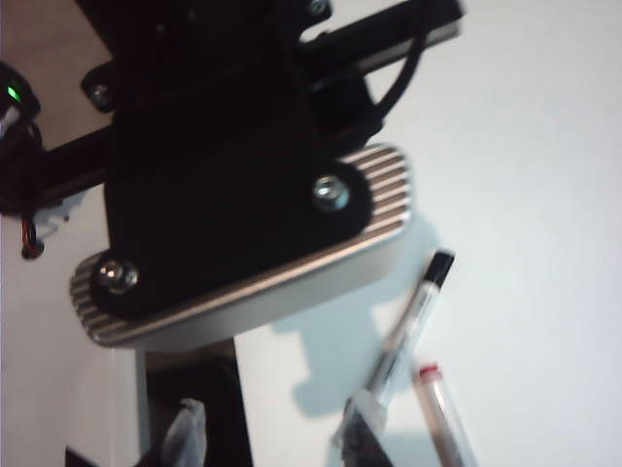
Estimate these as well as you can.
depth to point (506, 195): 14.8 inches
point (560, 198) depth: 14.6 inches
camera-to-point (278, 120) distance: 3.9 inches
viewer distance to point (298, 161): 3.7 inches
point (400, 186) depth (from camera): 3.5 inches
distance from point (560, 198) to point (73, 336): 16.1 inches
